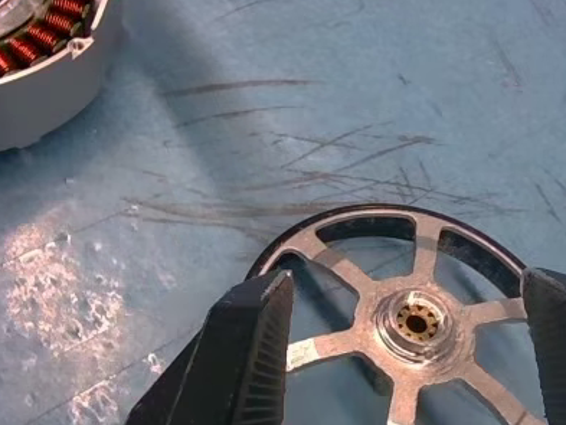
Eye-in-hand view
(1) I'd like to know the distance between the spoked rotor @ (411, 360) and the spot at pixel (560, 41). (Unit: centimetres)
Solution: 17.6
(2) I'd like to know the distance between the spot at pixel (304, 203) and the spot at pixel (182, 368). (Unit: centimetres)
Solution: 10.3
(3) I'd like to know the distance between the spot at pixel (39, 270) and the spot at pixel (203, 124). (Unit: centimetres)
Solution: 6.2
